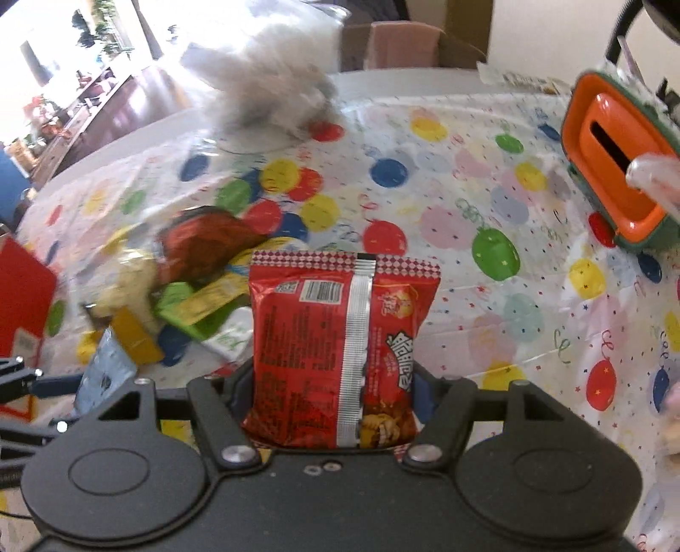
depth to the red snack bag @ (340, 340) = 4.9 in
pixel (270, 102) distance from lens = 12.1 in
d(the red snack bag @ (340, 340), pixel (298, 137)) = 12.2 in
closer to camera (pixel (466, 59) vs pixel (114, 437)) = pixel (114, 437)
measured distance pixel (114, 437) to pixel (270, 102) = 13.9 in
